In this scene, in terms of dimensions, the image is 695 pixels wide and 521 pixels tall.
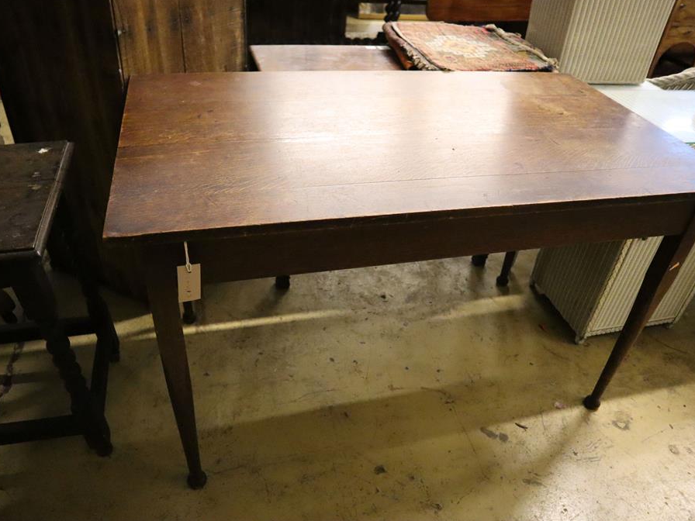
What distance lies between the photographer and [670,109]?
5.53ft

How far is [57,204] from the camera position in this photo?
1.15 m

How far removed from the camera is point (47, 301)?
3.58ft

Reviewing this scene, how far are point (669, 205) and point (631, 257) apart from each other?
0.55 metres

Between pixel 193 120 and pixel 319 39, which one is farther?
pixel 319 39

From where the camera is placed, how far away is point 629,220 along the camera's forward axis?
3.85 ft

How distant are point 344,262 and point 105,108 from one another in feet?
3.04

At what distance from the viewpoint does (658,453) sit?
1.56 m

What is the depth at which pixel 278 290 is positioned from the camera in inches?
80.8

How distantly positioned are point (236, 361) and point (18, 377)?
2.11 feet

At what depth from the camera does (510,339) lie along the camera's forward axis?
1.90 m

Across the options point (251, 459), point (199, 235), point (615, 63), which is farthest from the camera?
point (615, 63)

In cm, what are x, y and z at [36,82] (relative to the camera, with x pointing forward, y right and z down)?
(151, -86, -50)

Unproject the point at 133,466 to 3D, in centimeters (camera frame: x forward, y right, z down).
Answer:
(143, -57, 54)

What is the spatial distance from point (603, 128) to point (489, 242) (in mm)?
516

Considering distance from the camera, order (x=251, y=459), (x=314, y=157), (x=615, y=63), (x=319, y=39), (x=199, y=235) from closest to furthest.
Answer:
1. (x=199, y=235)
2. (x=314, y=157)
3. (x=251, y=459)
4. (x=615, y=63)
5. (x=319, y=39)

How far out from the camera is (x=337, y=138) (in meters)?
1.21

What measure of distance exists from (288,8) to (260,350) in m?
2.10

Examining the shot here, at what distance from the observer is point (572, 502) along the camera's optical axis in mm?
1428

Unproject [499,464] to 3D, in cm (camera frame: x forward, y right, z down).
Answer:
(151, 42, 57)

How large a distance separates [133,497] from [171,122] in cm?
93

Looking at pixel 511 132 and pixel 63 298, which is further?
pixel 63 298

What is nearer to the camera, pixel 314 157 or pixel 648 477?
pixel 314 157
